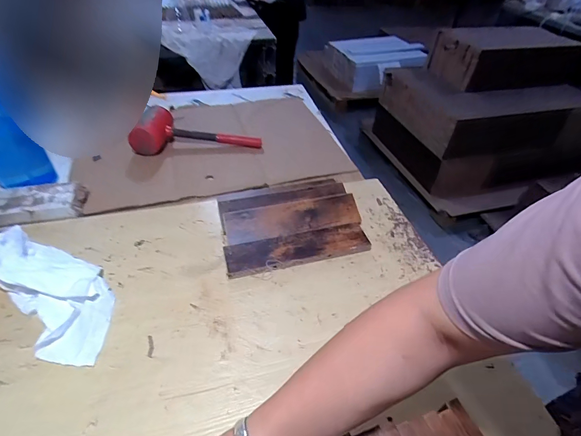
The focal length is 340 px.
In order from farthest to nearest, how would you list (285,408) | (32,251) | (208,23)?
(208,23)
(32,251)
(285,408)

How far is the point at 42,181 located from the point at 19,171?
47mm

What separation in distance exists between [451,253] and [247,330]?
5.682ft

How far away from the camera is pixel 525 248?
224 mm

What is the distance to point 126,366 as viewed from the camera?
437 millimetres

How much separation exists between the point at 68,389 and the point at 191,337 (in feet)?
0.502

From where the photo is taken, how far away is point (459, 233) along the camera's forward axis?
200.3cm

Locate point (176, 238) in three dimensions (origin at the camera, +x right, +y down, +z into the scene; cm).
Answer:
(-21.1, 3.8, 61.9)

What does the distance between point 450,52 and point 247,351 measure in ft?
7.519

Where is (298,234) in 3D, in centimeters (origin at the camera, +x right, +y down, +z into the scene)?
(1.5, 3.1, 60.4)

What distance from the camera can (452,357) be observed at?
0.910 ft

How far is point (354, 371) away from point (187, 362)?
0.261 meters

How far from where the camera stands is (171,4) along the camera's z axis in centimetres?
206.3

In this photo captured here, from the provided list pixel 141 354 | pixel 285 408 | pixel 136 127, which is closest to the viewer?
pixel 285 408

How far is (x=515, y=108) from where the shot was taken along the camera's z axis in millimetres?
1943

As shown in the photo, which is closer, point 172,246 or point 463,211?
point 172,246

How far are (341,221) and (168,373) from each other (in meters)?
0.375

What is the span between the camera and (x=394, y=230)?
25.23 inches

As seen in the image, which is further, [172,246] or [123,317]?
[172,246]

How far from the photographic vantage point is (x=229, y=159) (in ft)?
2.908

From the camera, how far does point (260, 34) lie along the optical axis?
1.971 metres

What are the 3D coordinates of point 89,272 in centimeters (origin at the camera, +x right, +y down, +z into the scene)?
(-30.9, 8.3, 51.5)

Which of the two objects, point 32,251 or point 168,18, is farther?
point 168,18
